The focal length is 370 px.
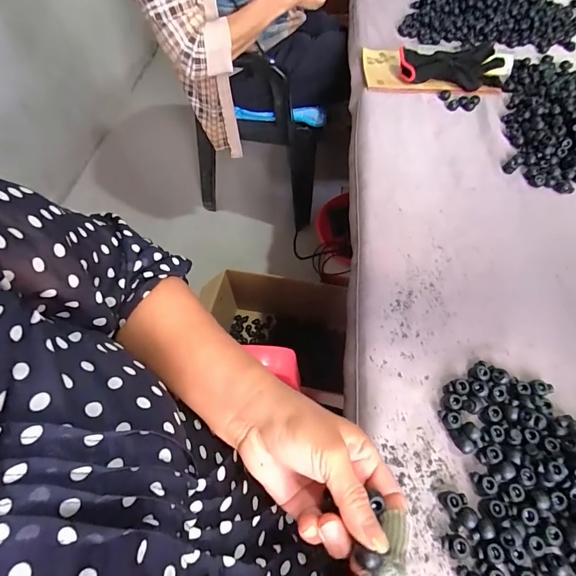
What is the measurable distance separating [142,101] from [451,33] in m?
1.158

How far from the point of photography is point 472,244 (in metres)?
0.443

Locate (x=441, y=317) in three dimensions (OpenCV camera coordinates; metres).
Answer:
(0.163, 0.031, 0.390)

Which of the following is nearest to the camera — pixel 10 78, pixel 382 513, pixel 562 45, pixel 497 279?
pixel 382 513

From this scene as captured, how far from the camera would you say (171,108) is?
58.02 inches

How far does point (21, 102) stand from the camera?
0.964m

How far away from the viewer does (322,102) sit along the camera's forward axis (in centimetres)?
90.4

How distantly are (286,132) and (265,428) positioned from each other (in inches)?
31.62

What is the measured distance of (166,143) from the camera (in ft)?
4.721

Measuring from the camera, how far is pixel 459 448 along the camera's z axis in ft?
1.043

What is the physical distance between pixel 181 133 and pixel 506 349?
4.678ft

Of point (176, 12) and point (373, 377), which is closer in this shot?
point (373, 377)

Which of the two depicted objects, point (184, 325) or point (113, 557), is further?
point (184, 325)

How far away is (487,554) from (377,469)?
11.5 centimetres

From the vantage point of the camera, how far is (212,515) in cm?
23.9

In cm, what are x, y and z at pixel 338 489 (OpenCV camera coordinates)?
(3.1, 12.4, 22.6)

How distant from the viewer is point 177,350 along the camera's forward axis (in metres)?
0.297

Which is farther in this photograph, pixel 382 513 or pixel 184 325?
pixel 184 325

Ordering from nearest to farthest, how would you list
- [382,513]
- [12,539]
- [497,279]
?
1. [12,539]
2. [382,513]
3. [497,279]

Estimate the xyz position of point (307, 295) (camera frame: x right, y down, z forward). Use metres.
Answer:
(0.047, 0.018, 0.868)

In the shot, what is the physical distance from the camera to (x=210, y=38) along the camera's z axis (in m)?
0.676

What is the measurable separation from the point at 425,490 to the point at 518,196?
1.250 feet

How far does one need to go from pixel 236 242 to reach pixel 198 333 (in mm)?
872
